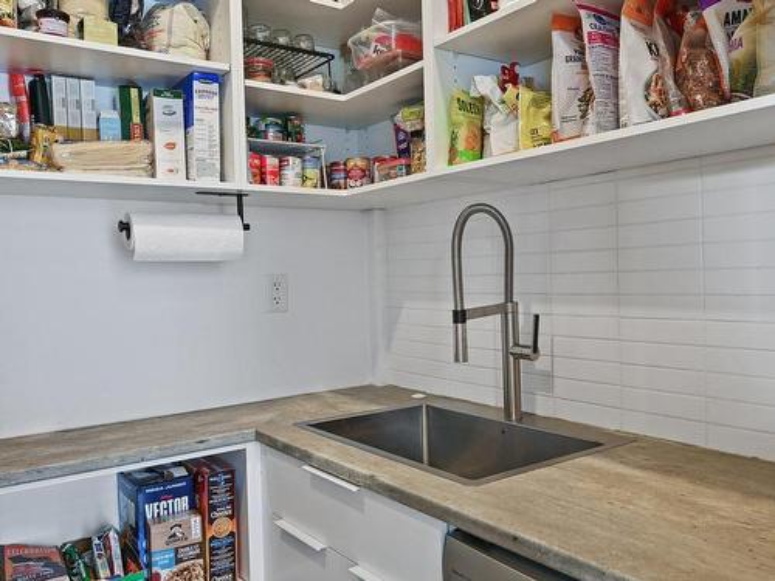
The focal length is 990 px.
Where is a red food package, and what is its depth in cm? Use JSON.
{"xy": [699, 65], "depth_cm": 181.8}
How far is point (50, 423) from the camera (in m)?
2.404
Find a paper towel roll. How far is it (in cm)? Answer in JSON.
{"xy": [185, 237], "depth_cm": 241.7}
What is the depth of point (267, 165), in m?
2.504
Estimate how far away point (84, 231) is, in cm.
245.4
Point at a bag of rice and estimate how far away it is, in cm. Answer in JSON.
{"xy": [569, 79], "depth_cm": 201.1}
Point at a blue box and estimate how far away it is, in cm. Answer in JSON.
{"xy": [202, 126], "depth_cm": 236.3}
